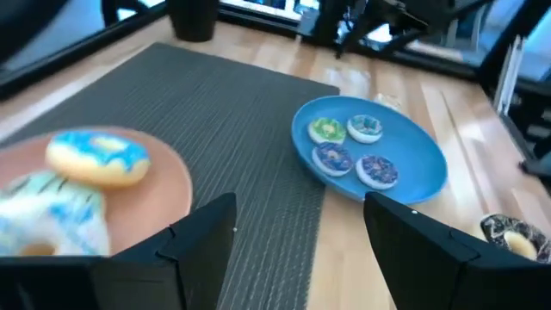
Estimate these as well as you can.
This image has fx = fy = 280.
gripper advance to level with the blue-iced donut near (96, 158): 11.1 cm
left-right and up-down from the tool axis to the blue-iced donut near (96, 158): 15.5 cm to the left, then 2.0 cm down
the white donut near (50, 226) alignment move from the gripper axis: 15.2 cm to the left, then 4.4 cm down
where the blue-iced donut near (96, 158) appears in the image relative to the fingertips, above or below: above
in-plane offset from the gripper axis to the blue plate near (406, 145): 16.3 cm to the right, then 5.7 cm down
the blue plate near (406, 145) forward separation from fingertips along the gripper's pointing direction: 26.1 cm
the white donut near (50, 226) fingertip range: 16.6 cm
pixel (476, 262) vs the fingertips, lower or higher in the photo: lower
